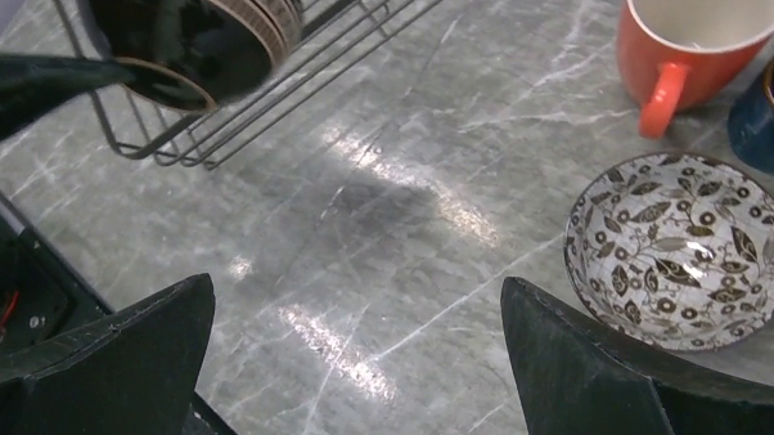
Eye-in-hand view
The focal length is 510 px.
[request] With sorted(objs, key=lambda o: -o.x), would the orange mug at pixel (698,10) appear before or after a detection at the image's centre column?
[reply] before
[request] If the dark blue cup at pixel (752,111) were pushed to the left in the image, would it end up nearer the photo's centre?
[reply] yes
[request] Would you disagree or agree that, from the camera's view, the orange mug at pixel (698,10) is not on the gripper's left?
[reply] agree
